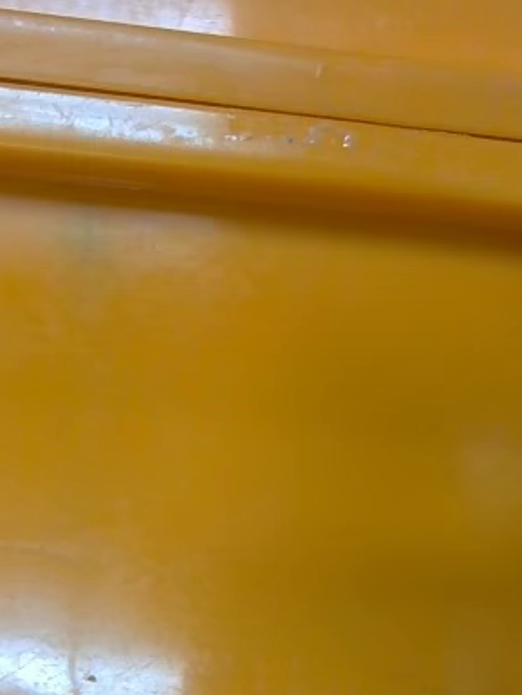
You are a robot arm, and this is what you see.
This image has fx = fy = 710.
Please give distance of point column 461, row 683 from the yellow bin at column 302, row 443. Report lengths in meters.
It comes to 0.123 m.
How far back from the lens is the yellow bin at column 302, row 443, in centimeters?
I'd estimate 25.8 cm.
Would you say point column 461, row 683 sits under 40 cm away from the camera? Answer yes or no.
yes
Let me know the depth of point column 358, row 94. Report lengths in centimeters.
Somewhere near 17.7 cm.
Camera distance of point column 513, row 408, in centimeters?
Looks like 25.6 cm.
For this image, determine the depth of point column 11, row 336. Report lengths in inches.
It's roughly 9.9 in from the lens.
